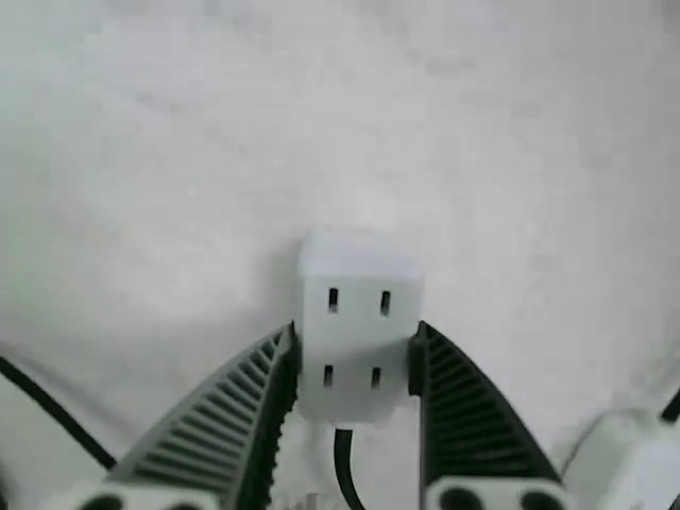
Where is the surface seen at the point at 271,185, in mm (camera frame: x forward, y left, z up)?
(110, 13, 15)

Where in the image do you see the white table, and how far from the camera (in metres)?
(499, 128), 0.111 metres

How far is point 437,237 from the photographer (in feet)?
0.41

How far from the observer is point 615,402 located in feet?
0.56

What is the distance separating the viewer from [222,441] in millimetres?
87

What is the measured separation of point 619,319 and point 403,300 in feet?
0.27

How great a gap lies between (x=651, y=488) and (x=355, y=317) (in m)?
0.14

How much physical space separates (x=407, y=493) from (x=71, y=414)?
12.1cm

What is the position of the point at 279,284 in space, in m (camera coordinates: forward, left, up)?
(0.125, 0.013, -0.009)

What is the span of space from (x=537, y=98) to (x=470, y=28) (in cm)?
2.3

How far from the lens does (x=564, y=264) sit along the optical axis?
135 millimetres

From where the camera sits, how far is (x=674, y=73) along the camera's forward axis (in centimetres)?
11.1

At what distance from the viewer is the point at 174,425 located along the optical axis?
0.09m

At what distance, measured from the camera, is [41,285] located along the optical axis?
0.382 feet

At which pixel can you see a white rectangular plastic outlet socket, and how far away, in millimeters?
[358, 278], 111 millimeters

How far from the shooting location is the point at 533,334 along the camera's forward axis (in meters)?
0.15

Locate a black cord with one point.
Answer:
(345,468)
